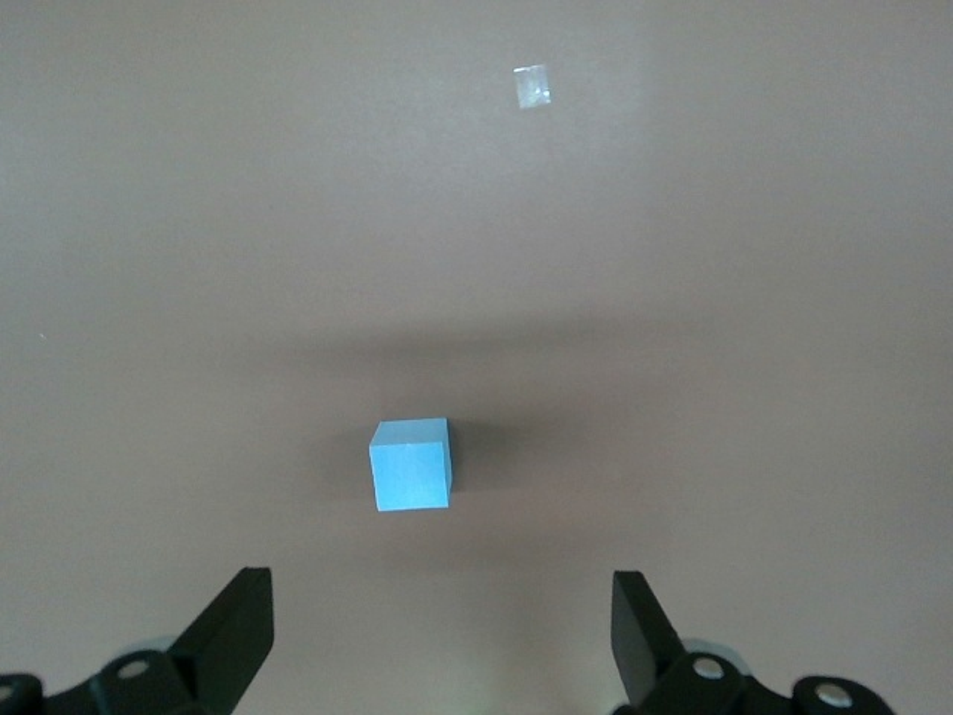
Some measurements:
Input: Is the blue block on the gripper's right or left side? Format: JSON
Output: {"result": "left"}
